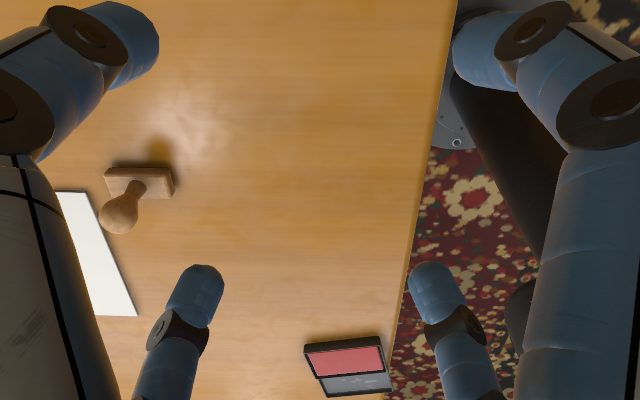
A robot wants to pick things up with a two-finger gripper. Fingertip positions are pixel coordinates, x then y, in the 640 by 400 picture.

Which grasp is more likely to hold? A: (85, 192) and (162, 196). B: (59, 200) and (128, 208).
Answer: A

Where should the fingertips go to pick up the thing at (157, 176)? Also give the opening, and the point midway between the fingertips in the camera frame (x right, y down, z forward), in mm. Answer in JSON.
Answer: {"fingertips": [[87, 183], [160, 226]], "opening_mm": 73, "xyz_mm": [-180, 5, 380]}

